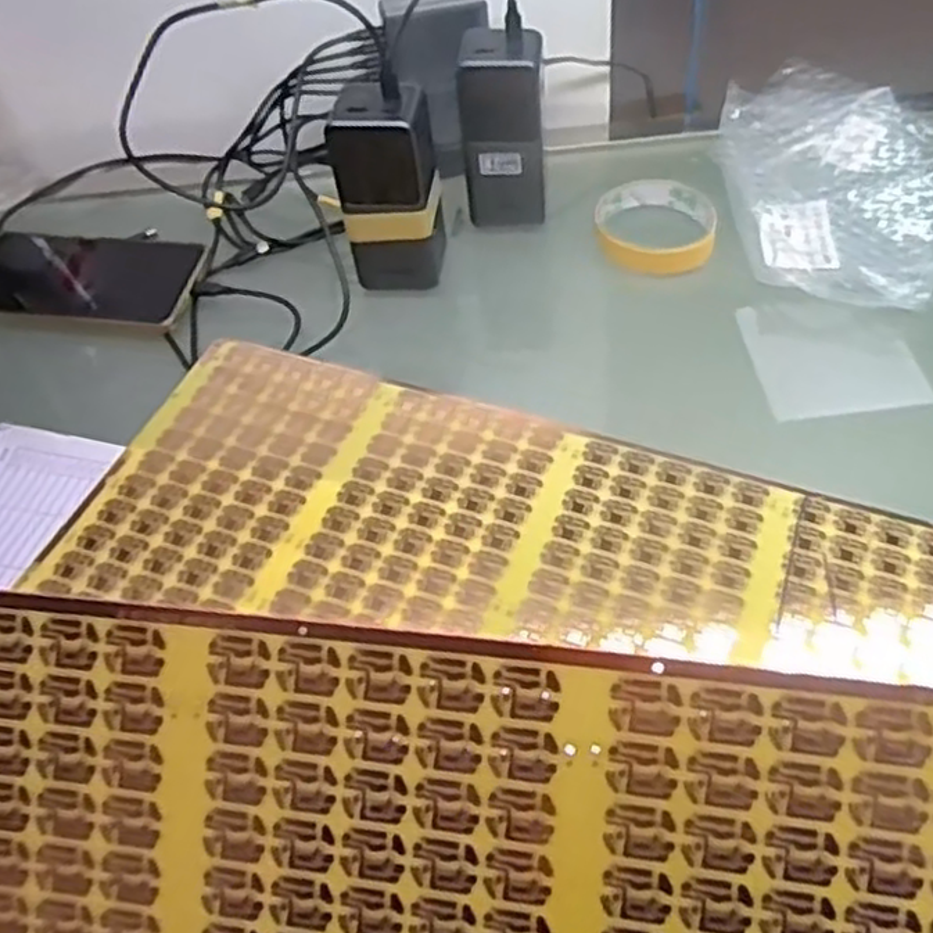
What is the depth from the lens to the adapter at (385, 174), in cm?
57.0
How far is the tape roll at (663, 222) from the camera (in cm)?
64.4
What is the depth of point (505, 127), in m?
0.600
